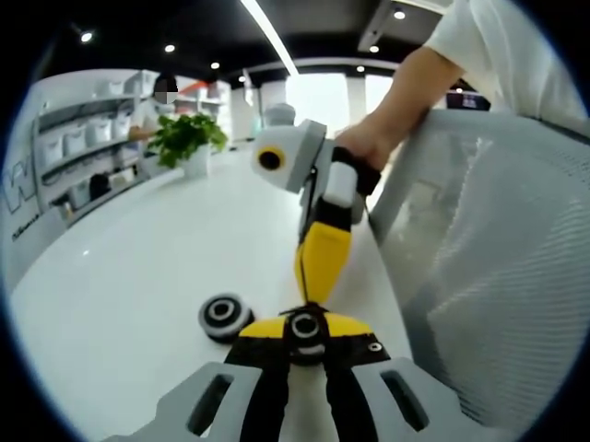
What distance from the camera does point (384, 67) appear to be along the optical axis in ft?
11.227

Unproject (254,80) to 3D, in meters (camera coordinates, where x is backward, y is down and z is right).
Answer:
(-4.073, -3.900, -1.218)

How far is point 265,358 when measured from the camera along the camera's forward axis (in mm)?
63

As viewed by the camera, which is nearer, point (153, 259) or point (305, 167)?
point (305, 167)

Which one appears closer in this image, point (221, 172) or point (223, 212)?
point (223, 212)

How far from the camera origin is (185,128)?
0.602 meters

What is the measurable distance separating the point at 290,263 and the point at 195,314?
0.113 meters

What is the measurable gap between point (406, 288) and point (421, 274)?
0.075 feet

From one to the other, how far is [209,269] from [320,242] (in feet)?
0.495

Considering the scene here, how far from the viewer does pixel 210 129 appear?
67.1 centimetres

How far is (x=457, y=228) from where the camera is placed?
146 mm

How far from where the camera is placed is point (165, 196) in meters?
0.526

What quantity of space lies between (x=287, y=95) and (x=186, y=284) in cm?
531.5

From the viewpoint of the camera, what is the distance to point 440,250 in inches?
6.40

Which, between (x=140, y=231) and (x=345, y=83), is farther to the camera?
(x=345, y=83)

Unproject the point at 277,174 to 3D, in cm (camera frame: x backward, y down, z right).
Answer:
(-19.4, -5.3, -2.3)

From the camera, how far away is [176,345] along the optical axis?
115 millimetres
